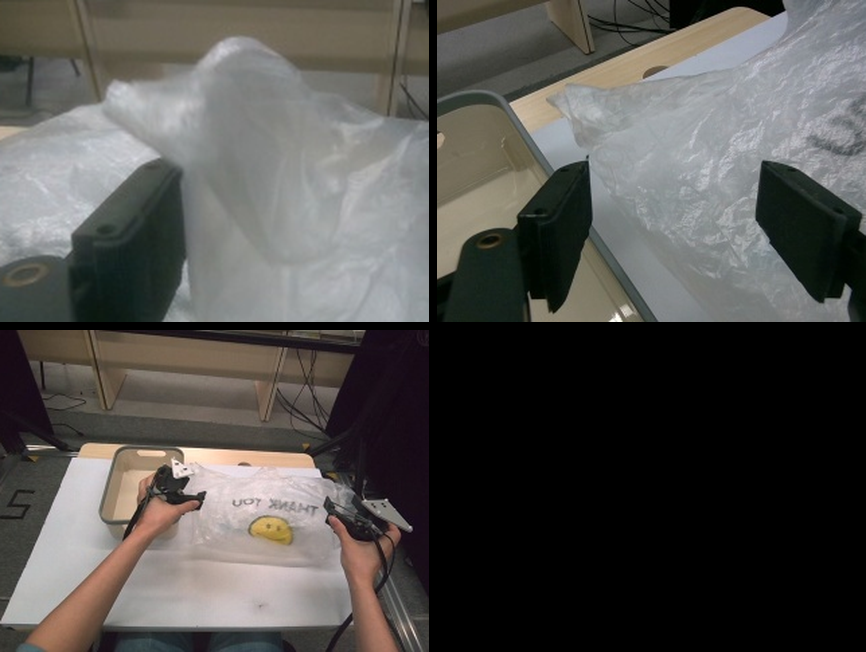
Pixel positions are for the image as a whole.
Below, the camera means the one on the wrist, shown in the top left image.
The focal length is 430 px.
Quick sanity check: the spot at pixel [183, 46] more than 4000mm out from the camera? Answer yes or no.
No.
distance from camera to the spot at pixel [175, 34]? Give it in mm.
1687
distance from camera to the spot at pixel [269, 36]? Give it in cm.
159.0
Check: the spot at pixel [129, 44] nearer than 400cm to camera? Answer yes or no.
Yes.
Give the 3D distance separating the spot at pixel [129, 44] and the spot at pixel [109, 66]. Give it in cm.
16.7
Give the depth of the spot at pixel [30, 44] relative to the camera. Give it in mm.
1865
